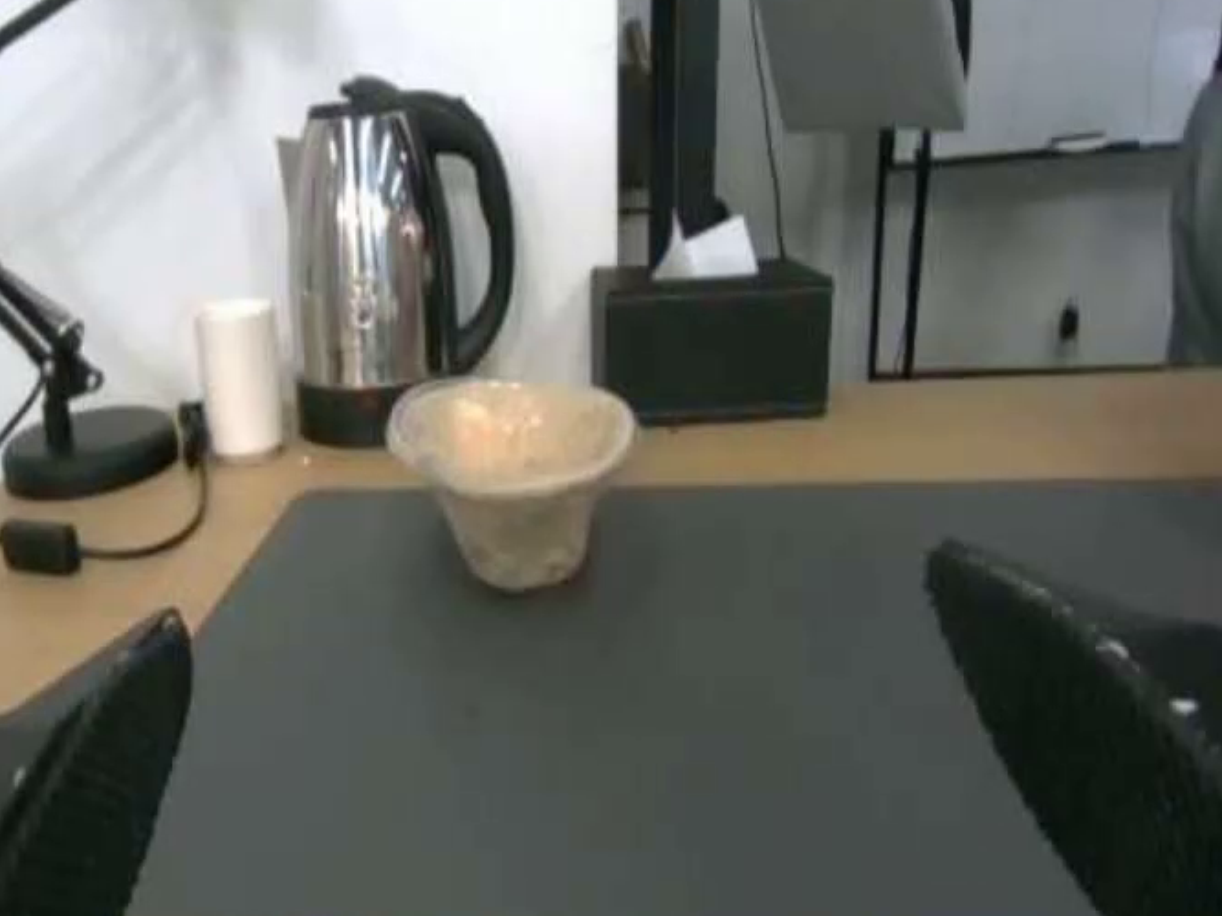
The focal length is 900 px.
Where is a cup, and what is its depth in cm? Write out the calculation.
Location: (233, 328)
Opposite edges: (202, 383), (279, 374)
Apparent size = sqrt((279 - 202)^2 + (383 - 374)^2) = 78 px
Actual size ≈ 6.3 cm
Distance from the camera = focal length * actual size / apparent size = 900 * 6.3 / 78 = 72.7 cm
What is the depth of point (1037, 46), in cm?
246.9
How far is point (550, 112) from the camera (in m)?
0.836
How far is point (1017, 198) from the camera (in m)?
2.755
